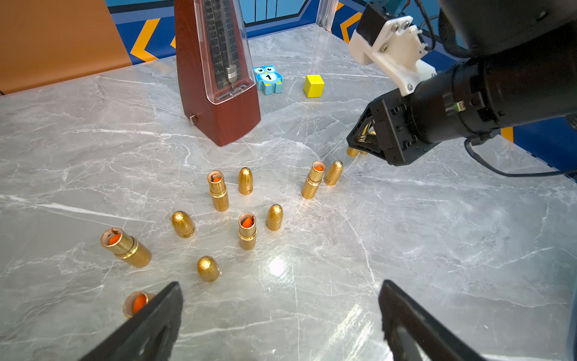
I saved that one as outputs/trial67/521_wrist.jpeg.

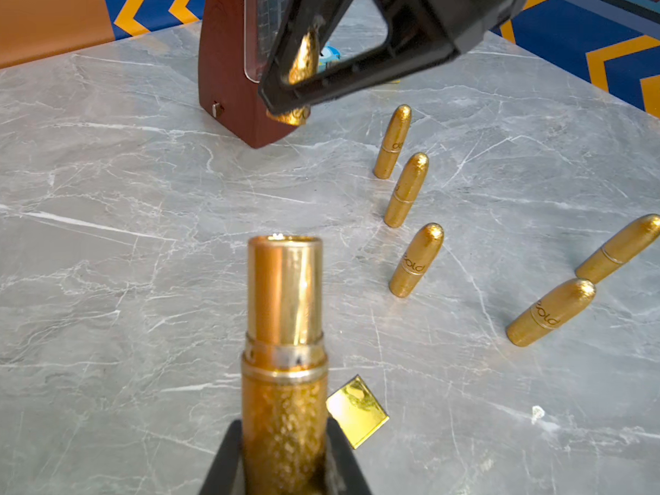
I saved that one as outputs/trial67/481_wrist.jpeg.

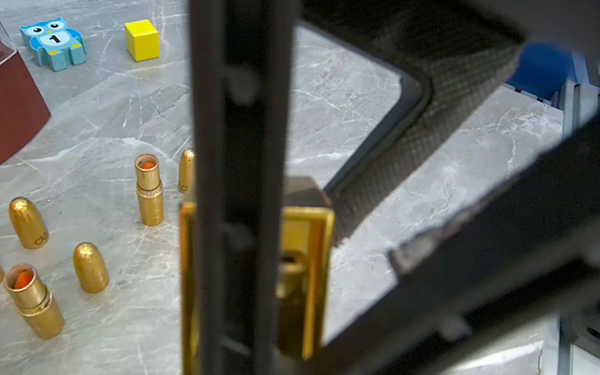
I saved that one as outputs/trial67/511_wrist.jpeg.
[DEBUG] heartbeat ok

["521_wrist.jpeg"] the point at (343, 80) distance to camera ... 46.8 centimetres
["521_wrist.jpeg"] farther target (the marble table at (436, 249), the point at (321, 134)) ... The point at (321, 134)
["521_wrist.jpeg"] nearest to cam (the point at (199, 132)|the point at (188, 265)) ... The point at (188, 265)
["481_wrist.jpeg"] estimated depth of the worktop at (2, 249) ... 25.9 centimetres
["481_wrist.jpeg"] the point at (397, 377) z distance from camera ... 26.9 centimetres
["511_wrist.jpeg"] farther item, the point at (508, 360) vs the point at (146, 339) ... The point at (508, 360)
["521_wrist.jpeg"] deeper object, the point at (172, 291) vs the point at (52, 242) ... The point at (52, 242)
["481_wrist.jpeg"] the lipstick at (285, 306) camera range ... 7.3 centimetres
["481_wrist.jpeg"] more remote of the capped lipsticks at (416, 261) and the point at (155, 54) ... The point at (155, 54)
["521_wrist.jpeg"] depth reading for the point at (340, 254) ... 24.4 centimetres
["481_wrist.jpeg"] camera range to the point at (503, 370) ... 28.7 centimetres
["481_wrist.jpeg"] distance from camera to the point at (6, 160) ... 30.7 centimetres
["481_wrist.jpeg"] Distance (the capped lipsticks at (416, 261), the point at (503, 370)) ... 9.9 centimetres
